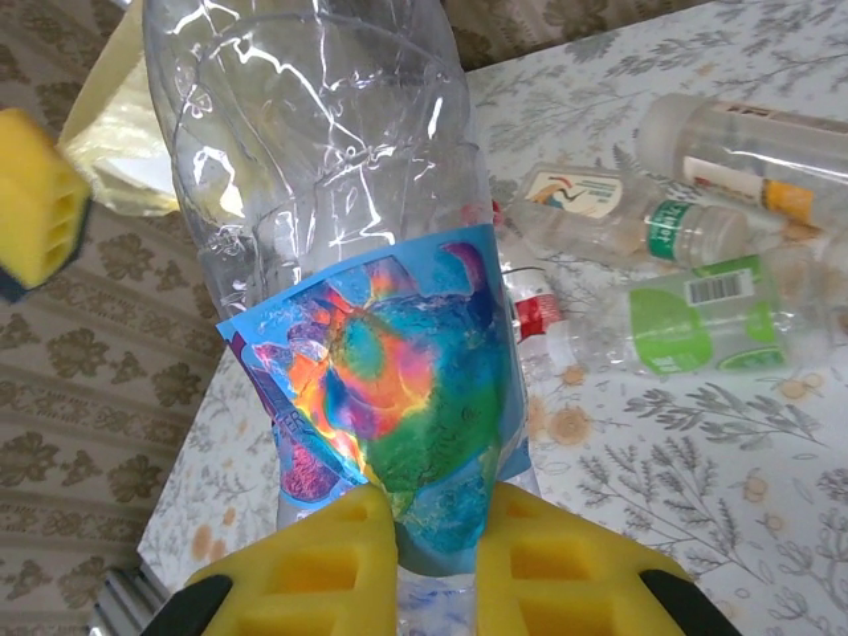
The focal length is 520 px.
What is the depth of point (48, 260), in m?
0.17
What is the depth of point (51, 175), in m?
0.15
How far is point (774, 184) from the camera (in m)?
0.31
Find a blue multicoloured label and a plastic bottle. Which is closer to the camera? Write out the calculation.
Blue multicoloured label: pixel (384, 361), depth ≈ 7.3 cm
Plastic bottle: pixel (773, 159), depth ≈ 30.7 cm
Comparison: 7.3 < 30.7
Closer to the camera: blue multicoloured label
